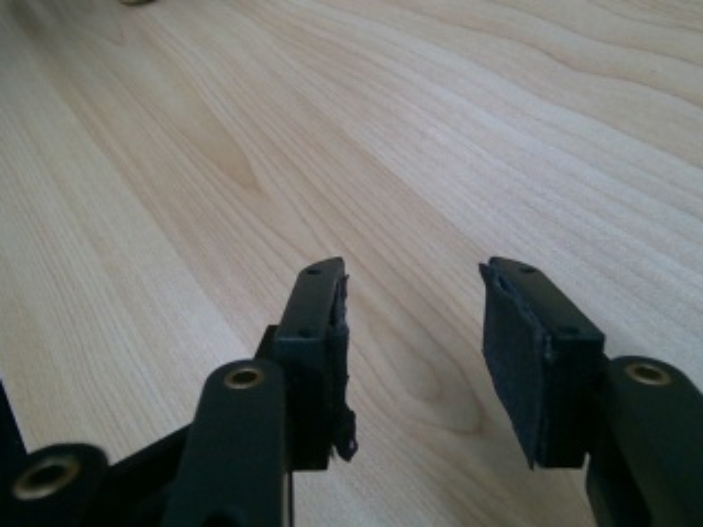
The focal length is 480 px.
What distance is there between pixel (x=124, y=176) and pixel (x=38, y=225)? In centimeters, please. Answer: 4.5 cm.
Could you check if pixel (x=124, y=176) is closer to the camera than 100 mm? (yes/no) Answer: No.
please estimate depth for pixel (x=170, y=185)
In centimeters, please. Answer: 20.1 cm.
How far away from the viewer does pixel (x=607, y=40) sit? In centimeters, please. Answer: 16.2 cm.
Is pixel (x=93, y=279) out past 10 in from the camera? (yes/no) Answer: No.
